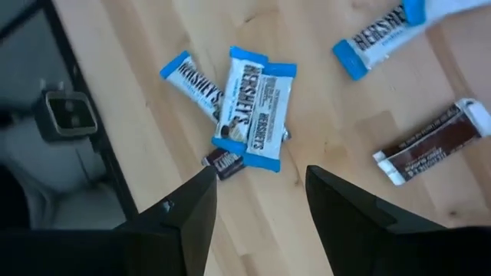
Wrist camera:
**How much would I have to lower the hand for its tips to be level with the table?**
0.119 m

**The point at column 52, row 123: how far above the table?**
0.053 m

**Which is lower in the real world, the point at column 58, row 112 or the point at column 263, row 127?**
The point at column 263, row 127

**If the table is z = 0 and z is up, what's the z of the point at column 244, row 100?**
0.017 m

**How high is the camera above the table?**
0.225 m

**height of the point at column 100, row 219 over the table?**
0.000 m

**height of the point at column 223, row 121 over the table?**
0.022 m

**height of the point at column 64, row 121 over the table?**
0.043 m

